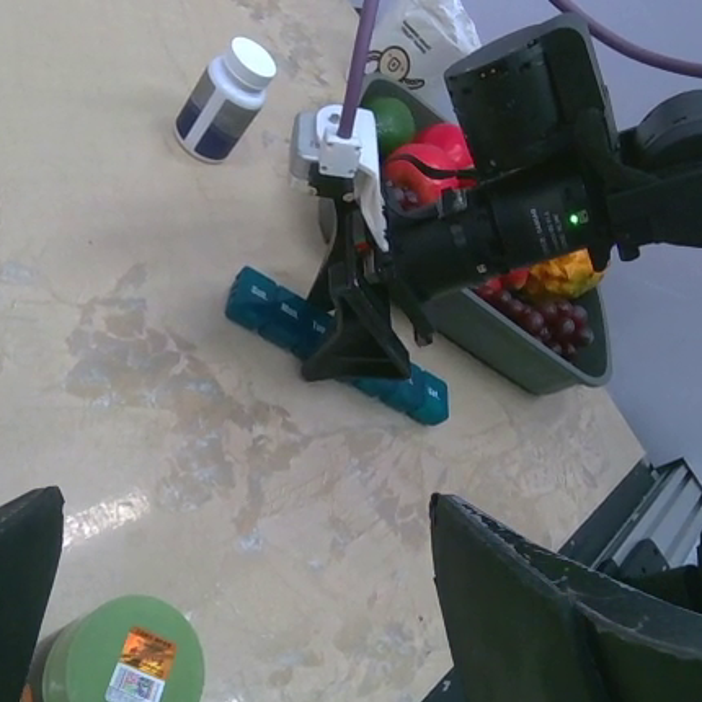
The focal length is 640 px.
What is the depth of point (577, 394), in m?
0.708
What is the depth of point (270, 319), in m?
0.452
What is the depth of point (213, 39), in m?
0.611
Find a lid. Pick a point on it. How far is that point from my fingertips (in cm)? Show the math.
Where the fingertips would meet: at (242, 502), depth ~ 14.8 cm
Lid: at (247, 57), depth ~ 46.1 cm
Forward = object depth - fingertip depth = 46.1 - 14.8 = 31.3 cm
Right of the fingertips ~ -1.4 cm
Down from the fingertips ~ -27.1 cm
Distance = sqrt(forward**2 + right**2 + down**2) = sqrt(31.3**2 + (-1.4)**2 + (-27.1)**2) = 41.4 cm
